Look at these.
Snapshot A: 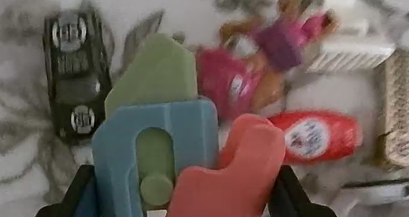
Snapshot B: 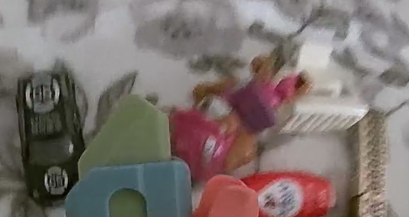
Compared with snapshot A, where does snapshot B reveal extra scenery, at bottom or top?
top
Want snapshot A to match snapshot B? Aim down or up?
up
